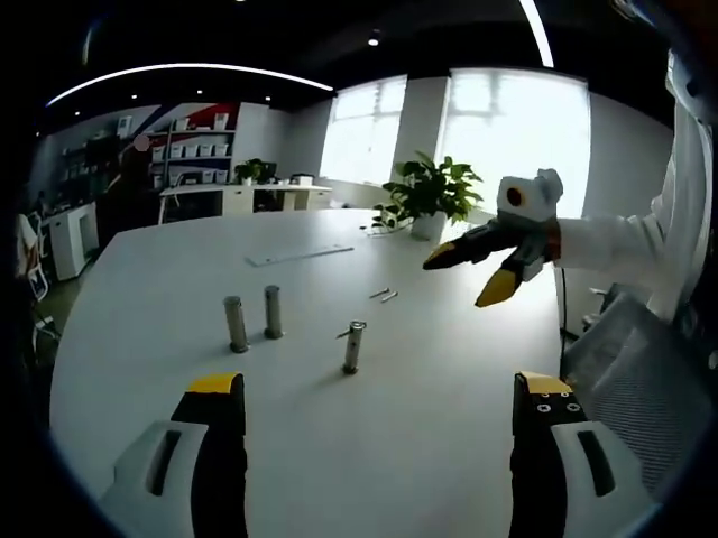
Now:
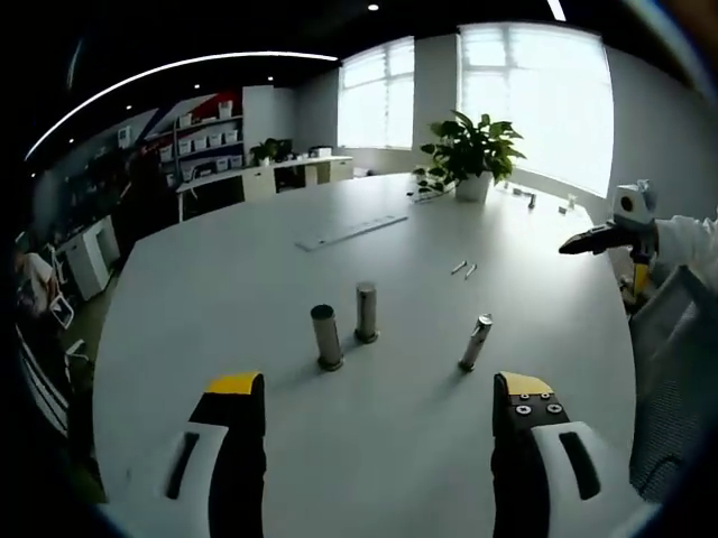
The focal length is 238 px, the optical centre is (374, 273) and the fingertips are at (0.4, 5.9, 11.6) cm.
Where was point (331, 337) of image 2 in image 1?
[238, 323]
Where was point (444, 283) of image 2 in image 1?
[361, 304]
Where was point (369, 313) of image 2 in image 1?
[274, 312]
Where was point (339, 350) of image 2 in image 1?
[245, 336]
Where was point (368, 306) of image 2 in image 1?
[272, 306]
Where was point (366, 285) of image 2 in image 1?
[271, 287]
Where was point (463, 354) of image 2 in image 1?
[345, 358]
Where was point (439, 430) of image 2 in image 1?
[306, 414]
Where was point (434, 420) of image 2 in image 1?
[305, 405]
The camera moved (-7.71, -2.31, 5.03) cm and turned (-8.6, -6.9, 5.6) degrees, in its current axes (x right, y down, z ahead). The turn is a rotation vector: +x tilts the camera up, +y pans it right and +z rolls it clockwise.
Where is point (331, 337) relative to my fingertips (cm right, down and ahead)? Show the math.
Same point in image 1: (238, 323)
Lens distortion: too large to triangulate
Depth ~ 19.3 cm
Right of the camera ~ -3.6 cm
Down from the camera ~ 5.4 cm
Offset = (right, down, depth) - fingertips = (-3.6, 5.4, 19.3) - (0.4, 5.9, 11.6) = (-4.0, -0.5, 7.7) cm
Would the fingertips close on that exact spot? no
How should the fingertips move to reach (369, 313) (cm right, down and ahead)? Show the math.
Same point in image 1: (274, 312)
Lens distortion: too large to triangulate
Depth ~ 22.5 cm
Right of the camera = (x - centre x) * depth / focal length = (369 - 374) * 22.5 / 238 = -0.5 cm
Down from the camera = (y - centre y) * depth / focal length = (313 - 273) * 22.5 / 238 = 3.8 cm
Offset = (right, down, depth) - fingertips = (-0.5, 3.8, 22.5) - (0.4, 5.9, 11.6) = (-0.9, -2.1, 10.9) cm
Would the fingertips close on that exact spot? no
